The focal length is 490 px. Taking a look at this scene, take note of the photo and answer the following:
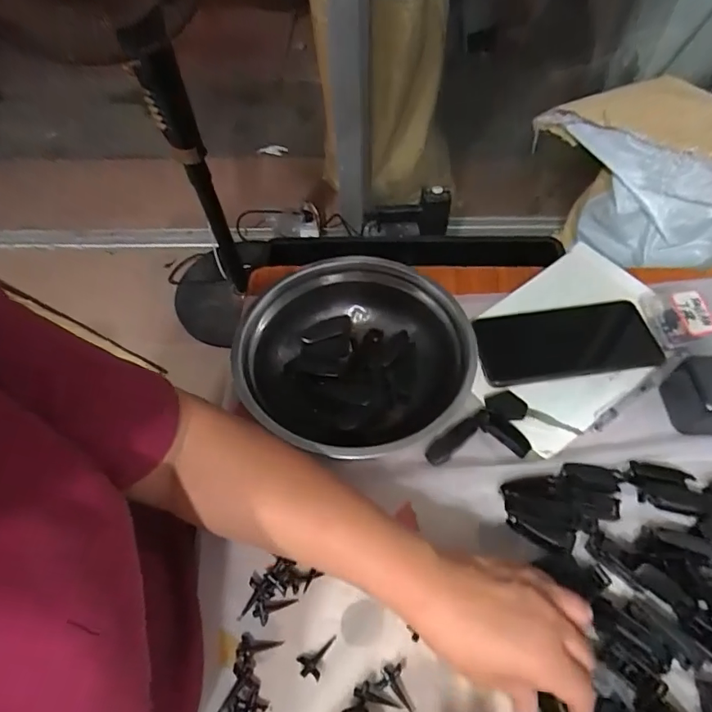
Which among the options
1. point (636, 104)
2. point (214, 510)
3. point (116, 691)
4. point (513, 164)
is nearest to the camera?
point (116, 691)

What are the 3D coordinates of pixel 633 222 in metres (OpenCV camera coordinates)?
(0.573, -0.276, 1.013)

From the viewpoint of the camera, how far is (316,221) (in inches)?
52.61

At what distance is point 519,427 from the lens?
431 mm

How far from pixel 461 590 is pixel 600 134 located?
3.202 feet

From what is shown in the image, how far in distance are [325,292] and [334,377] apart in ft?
0.289

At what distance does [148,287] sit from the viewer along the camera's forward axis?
1349mm

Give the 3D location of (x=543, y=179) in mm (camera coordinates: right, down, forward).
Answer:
(522, -490, 1366)

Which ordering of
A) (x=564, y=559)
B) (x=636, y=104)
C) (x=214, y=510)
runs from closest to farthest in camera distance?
(x=214, y=510) < (x=564, y=559) < (x=636, y=104)

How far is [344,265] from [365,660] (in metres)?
0.326

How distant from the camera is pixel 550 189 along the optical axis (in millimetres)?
1427

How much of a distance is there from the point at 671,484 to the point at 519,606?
19.1 cm

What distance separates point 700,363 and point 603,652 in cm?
23.9

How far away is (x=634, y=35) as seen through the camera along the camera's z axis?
1.107m

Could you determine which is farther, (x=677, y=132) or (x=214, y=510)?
(x=677, y=132)

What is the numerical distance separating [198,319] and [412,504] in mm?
1043

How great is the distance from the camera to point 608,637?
0.333 m

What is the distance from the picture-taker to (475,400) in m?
0.450

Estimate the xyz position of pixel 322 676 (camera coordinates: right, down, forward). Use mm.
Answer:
(-23, 218, 335)

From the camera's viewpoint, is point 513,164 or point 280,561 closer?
point 280,561

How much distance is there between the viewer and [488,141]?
1.307 metres

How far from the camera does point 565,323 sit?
490mm

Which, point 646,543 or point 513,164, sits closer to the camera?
point 646,543
